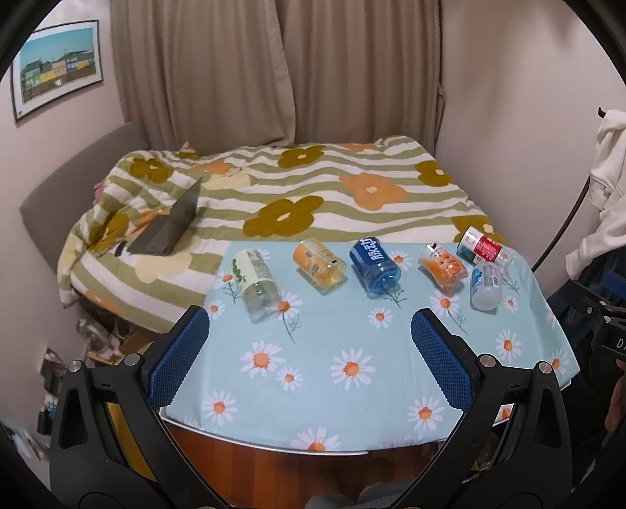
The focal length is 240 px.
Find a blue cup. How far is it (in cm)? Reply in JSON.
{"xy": [375, 264], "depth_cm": 38.2}
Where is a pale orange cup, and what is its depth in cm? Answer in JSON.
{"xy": [319, 264], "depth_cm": 39.3}
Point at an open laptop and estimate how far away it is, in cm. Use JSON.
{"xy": [172, 225], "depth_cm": 73.3}
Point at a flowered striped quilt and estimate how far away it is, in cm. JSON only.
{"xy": [313, 187], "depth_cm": 97.9}
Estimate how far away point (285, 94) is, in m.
1.198
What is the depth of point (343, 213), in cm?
84.8
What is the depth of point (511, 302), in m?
0.351
